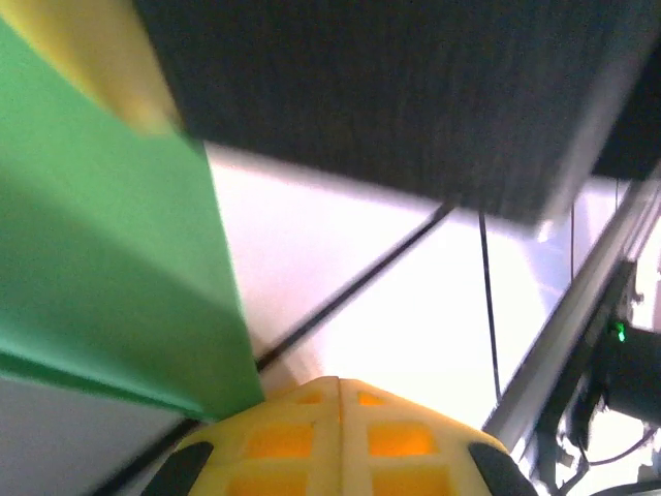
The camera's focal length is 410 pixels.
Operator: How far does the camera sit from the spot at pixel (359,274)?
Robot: 9.9 cm
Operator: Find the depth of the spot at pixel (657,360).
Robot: 26.0 cm
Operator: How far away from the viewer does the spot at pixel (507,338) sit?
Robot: 17.6 cm
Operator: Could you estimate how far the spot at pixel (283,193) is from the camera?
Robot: 7.9 cm
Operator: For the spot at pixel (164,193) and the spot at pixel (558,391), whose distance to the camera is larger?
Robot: the spot at pixel (558,391)
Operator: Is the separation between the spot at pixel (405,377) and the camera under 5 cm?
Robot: no
